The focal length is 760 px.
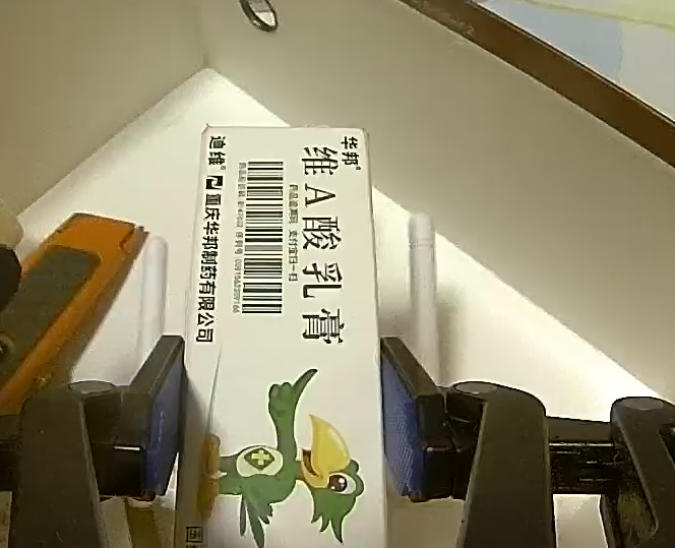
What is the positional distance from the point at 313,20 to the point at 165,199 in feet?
0.33

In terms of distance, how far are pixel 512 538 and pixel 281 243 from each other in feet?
0.28

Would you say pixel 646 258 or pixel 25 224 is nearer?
pixel 646 258

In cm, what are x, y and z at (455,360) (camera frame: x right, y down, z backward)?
(4.2, 3.1, -26.6)

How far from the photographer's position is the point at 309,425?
12.6 cm

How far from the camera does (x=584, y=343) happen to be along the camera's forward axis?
26.3 cm

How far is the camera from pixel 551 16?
1.131ft

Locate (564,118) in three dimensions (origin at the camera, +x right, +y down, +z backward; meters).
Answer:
(0.060, -0.039, -0.190)

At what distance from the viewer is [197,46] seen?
31.5cm

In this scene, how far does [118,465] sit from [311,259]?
0.192 feet

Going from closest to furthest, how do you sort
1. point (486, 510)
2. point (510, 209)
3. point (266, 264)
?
point (486, 510) < point (266, 264) < point (510, 209)

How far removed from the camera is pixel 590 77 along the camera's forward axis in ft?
0.58

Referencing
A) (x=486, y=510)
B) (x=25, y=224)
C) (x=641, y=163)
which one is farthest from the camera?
(x=25, y=224)

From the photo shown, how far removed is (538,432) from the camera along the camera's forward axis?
87 mm

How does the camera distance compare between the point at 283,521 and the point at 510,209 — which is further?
the point at 510,209

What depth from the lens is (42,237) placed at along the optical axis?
293 mm

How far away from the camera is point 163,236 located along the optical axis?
0.961 feet

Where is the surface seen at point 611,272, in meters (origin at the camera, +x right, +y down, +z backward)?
(0.083, 0.001, -0.221)

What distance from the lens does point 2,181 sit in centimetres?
27.8

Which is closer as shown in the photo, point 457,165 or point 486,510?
point 486,510

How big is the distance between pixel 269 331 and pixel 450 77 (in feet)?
0.37

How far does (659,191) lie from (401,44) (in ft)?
0.29
